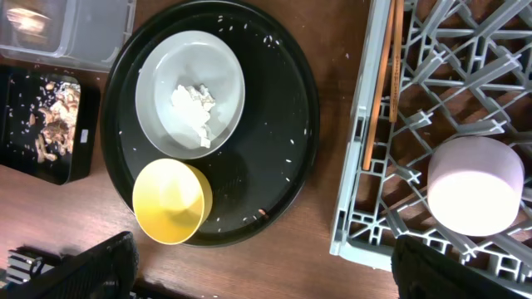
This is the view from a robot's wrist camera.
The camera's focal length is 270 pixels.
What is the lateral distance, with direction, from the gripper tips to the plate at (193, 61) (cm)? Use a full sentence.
Relative to the jaws, the side-to-side position of the plate at (193, 61) is 11.0 cm left.
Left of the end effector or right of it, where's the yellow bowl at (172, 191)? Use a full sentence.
The lateral correction needed for the yellow bowl at (172, 191) is to the left.
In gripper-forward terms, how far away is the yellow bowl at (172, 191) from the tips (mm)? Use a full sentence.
Along the tool axis, the yellow bowl at (172, 191) sits beyond the tool tip by 287 mm.
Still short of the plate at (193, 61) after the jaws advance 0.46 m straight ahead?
No
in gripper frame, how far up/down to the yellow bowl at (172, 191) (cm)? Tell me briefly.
Move the gripper 16.7 cm down.
